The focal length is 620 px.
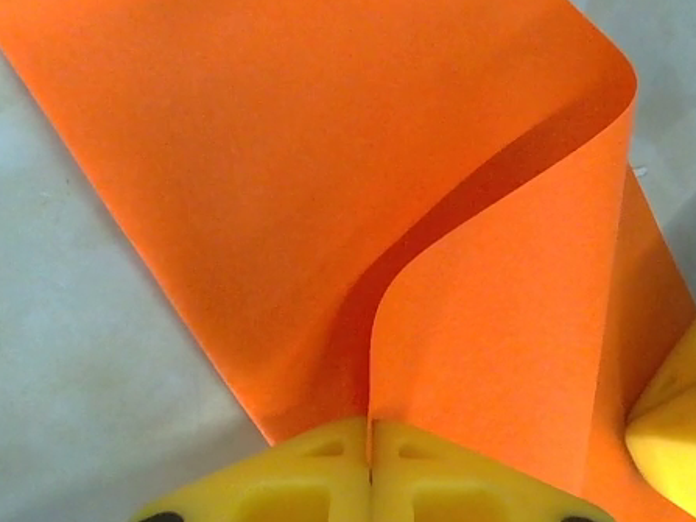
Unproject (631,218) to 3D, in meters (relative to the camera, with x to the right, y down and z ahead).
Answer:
(0.063, -0.009, 0.134)

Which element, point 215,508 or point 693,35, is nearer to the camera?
point 215,508

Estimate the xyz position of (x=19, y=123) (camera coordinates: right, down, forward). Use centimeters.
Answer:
(-4.5, -1.9, 8.3)

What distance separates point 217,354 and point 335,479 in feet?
0.098

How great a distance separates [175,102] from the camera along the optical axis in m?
0.092

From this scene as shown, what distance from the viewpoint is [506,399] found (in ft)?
0.355

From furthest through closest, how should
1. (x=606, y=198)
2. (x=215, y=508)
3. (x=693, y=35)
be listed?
1. (x=693, y=35)
2. (x=606, y=198)
3. (x=215, y=508)

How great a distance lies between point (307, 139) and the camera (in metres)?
0.100

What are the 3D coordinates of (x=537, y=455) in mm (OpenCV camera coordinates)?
(34, 35, 112)

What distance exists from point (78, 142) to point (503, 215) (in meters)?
0.069

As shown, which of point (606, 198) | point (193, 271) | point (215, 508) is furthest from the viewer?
point (606, 198)

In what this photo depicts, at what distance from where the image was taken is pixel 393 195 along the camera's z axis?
0.351 feet

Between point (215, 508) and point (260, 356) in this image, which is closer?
point (215, 508)

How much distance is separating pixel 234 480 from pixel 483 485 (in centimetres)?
2.9

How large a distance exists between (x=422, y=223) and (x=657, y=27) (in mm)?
85

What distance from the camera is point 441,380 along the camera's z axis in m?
0.104

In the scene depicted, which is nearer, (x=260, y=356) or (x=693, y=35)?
(x=260, y=356)

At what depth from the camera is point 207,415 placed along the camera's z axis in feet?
0.308

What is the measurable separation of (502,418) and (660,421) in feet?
0.123

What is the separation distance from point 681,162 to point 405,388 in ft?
0.308

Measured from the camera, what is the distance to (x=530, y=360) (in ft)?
0.359

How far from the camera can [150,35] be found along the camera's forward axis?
0.298ft

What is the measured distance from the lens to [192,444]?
3.66 inches
